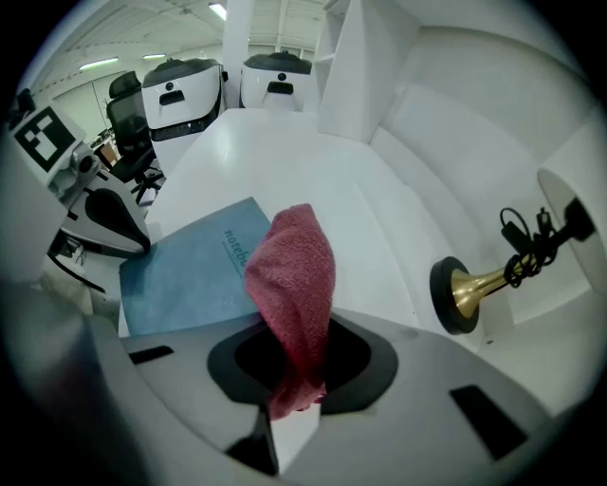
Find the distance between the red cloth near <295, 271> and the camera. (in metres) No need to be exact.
0.08 metres

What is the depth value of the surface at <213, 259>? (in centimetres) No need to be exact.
14 centimetres

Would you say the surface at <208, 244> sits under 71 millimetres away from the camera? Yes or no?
no

